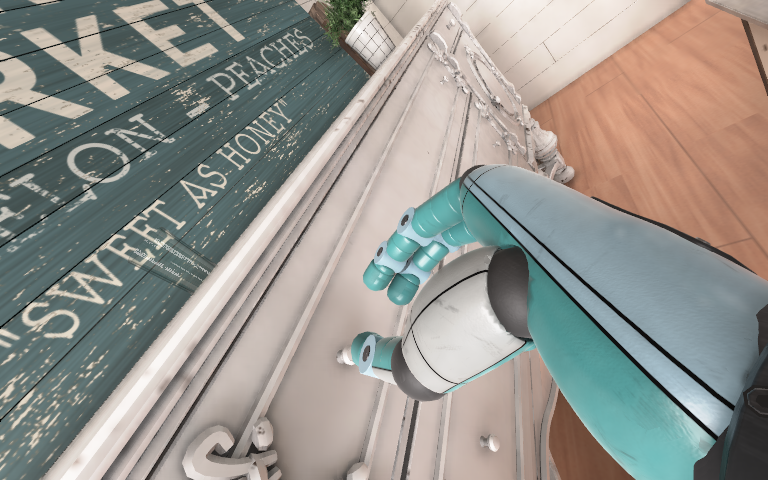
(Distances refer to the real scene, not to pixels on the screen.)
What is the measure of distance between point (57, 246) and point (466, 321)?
70.0 cm

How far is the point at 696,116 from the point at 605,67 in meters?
0.88

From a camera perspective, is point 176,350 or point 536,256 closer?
point 536,256

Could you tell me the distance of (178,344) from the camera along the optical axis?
0.630 ft

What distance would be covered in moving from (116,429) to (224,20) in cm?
118.6

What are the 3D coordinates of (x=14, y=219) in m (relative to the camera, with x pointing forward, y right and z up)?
(0.485, -0.588, 0.033)

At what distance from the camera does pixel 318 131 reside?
3.361ft

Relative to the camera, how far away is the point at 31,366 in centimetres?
43.5

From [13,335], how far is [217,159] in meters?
0.47

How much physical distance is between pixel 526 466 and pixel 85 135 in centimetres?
93.7

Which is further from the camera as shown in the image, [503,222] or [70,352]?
[70,352]

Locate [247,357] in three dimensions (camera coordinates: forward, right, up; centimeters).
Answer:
(23.3, -10.4, -9.0)

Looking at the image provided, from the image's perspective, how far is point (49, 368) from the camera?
1.457 feet

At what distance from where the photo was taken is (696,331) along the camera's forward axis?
0.05 m

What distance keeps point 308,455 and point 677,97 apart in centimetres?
182.5

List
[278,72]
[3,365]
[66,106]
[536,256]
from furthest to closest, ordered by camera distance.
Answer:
[278,72] → [66,106] → [3,365] → [536,256]

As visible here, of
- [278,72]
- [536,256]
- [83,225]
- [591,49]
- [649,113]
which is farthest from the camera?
[591,49]

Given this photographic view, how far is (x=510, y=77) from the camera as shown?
207.5 centimetres

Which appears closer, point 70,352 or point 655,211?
point 70,352

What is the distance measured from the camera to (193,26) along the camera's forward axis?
34.46 inches

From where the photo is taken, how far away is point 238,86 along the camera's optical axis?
887 millimetres

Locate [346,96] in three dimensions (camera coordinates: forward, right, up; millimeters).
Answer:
(1215, -149, 572)

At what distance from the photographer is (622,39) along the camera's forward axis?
1790 mm
